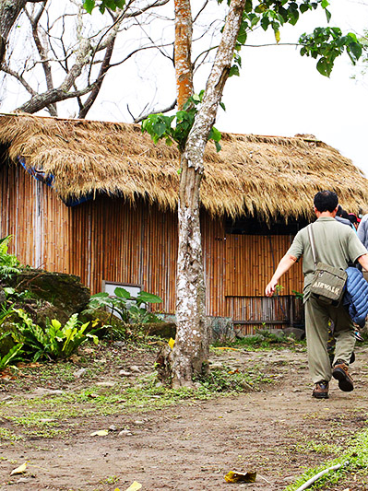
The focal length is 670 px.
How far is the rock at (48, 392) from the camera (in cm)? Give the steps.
Edge pixels: (32, 392), (64, 392)
Real span ≈ 30.4 cm
Span in pixels = 64 − 32 = 32 px
Distance from the camera = focal length × real span / span in pixels = 670 × 30.4 / 32 = 636.5 cm
